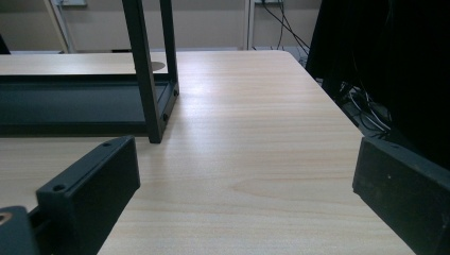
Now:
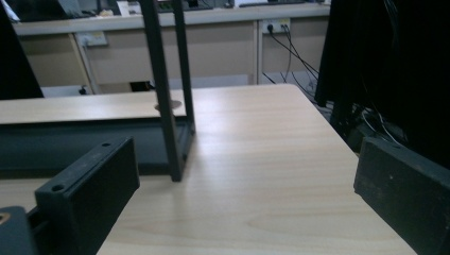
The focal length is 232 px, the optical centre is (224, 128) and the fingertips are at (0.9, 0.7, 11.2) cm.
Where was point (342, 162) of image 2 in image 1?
[336, 127]
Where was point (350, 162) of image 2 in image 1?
[346, 127]
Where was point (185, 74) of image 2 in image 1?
[168, 38]
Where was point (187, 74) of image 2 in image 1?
[172, 36]
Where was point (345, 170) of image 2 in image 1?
[340, 135]
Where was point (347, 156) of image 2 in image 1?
[342, 122]
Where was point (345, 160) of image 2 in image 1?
[340, 126]
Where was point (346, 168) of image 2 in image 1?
[341, 133]
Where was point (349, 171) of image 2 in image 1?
[344, 137]
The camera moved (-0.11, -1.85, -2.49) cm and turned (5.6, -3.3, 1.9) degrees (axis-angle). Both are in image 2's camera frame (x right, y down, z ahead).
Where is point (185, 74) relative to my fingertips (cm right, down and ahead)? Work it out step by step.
Same point in image 1: (168, 38)
Lens distortion: small
Corrected for the turn = (168, 38) rotated by (-5.6, 3.3, -1.9) degrees = (181, 66)
Disparity in y = 66 - 74 = -8 px, too small to triangulate
Depth ≈ 35.1 cm
Right of the camera = (x - centre x) · depth / focal length = (185 - 224) · 35.1 / 232 = -5.9 cm
Down from the camera = (y - centre y) · depth / focal length = (74 - 128) · 35.1 / 232 = -8.2 cm
Offset = (right, down, depth) - fingertips = (-5.9, -8.2, 35.1) - (0.9, 0.7, 11.2) = (-6.8, -8.9, 23.9) cm
Between the fingers? no
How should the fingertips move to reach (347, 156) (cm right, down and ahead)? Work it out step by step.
Same point in image 1: (342, 122)
Lens distortion: small
Corrected for the turn = (342, 122) rotated by (-5.6, 3.3, -1.9) degrees = (360, 141)
Disparity in y = 141 - 156 = -15 px
Pixels from centre = 141 - 128 = 13 px
Depth = (focal length · move down - pixels from centre · move ahead) / disparity = (232 · (-1.85) - 13 · (-2.49)) / (-15) = (-429.2 - (-32.37)) / (-15) = -396.83 / (-15) = 26.5 cm
Right of the camera = (x - centre x) · depth / focal length = (347 - 224) · 26.5 / 232 = 14.0 cm
Down from the camera = (y - centre y) · depth / focal length = (156 - 128) · 26.5 / 232 = 3.2 cm
Offset = (right, down, depth) - fingertips = (14.0, 3.2, 26.5) - (0.9, 0.7, 11.2) = (13.1, 2.5, 15.3) cm
Between the fingers? no
